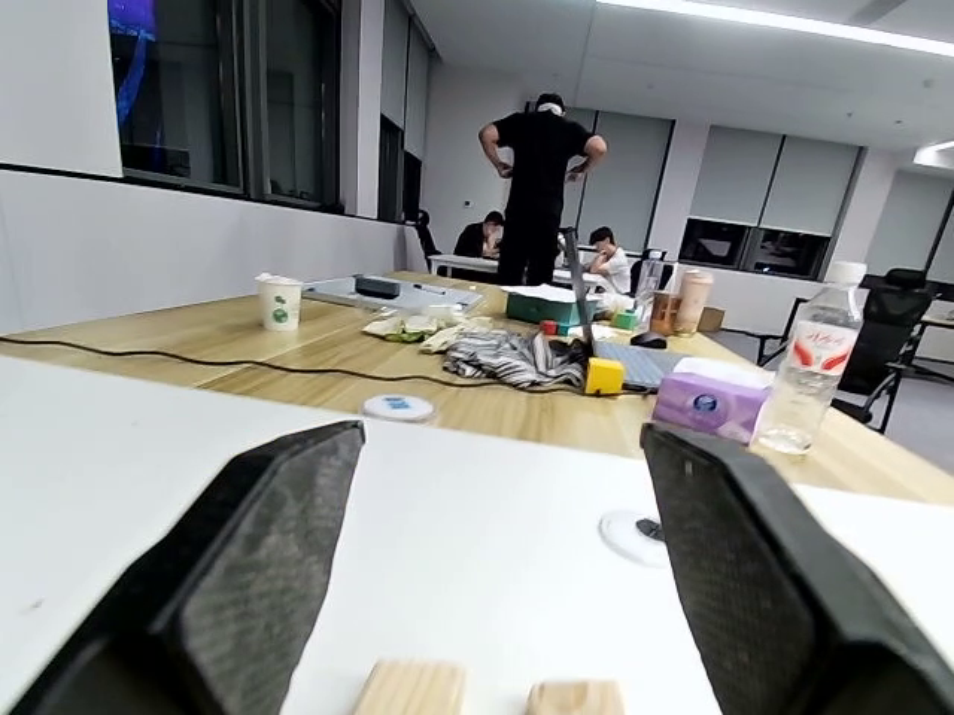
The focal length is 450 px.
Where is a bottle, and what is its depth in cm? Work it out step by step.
Position in the image: (826, 326)
Endpoints: (782, 452), (849, 262)
Span in the image = sqrt((849 - 782)^2 + (452 - 262)^2) = 201 px
Physical span: about 22.4 cm
Distance from the camera = focal length * physical span / span in the image = 450 * 22.4 / 201 = 50.1 cm
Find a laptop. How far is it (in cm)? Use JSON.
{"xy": [644, 373], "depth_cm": 75.9}
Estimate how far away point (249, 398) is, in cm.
44.0
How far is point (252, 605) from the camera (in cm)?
6.0
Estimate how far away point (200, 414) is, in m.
0.398
